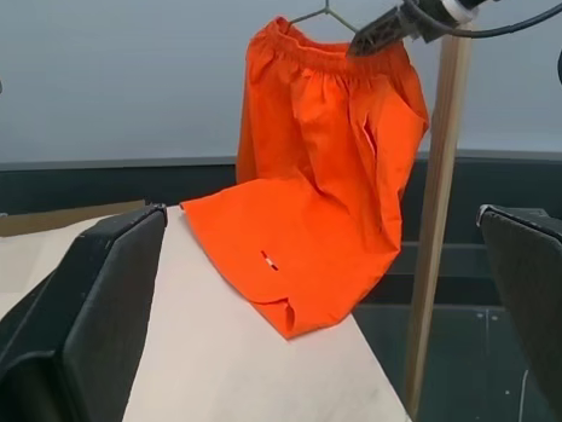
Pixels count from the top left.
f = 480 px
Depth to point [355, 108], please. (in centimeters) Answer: 53.7
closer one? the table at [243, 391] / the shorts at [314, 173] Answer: table
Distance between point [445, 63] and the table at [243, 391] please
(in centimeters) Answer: 44.4
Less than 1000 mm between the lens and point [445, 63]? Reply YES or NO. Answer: YES.
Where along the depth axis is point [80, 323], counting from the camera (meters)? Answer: 0.064
